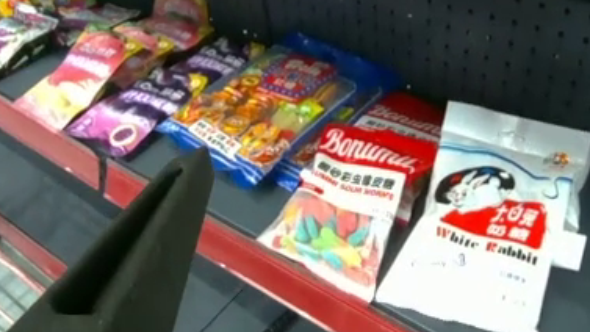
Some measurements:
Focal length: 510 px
Question: is the point at [456, 110] nearer to camera compared to the point at [562, 230]
True or false?
Answer: false

Question: I want the one farther from the camera, the point at [550, 180] or the point at [212, 276].
Answer: the point at [212, 276]

Question: From the camera, how far is the point at [542, 299]? Round it.
Answer: 16 in

Question: What is the distance between the point at [550, 180] and the point at [456, 110], measured point to point? Round it.
Answer: 5 in

Question: So how far is the point at [110, 298] from the point at [113, 155]? Round it.
Answer: 22 in

Question: If I drew a straight line from the point at [542, 299] to the point at [212, 276], how long would it be? Round it.
Answer: 27 in

Question: What's the depth to the point at [110, 298]? Round it.
Answer: 3 in

